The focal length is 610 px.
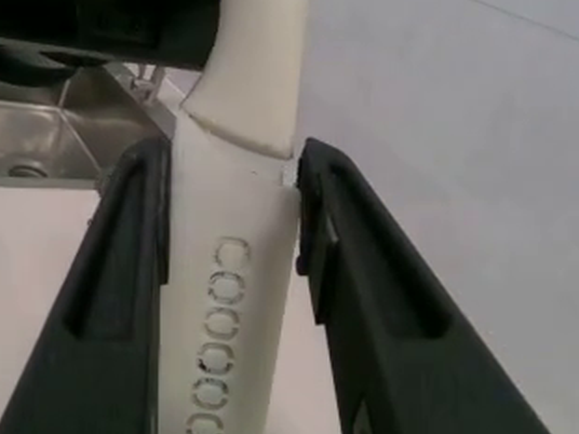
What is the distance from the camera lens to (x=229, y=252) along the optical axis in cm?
11.3

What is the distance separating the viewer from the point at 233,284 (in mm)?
115

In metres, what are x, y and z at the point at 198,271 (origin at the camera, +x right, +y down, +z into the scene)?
(-0.017, 0.010, 0.113)

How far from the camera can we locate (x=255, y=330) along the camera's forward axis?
4.73 inches

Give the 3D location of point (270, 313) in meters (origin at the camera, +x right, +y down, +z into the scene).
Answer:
(-0.004, 0.019, 0.121)

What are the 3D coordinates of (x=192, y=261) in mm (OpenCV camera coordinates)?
(-18, 8, 112)

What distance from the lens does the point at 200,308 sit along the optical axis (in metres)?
0.115

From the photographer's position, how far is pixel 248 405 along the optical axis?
126 millimetres

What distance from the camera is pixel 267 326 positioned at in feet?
0.398

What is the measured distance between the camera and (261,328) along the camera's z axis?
4.76 inches

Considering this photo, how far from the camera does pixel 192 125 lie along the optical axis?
0.361 ft

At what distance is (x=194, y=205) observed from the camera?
0.361ft
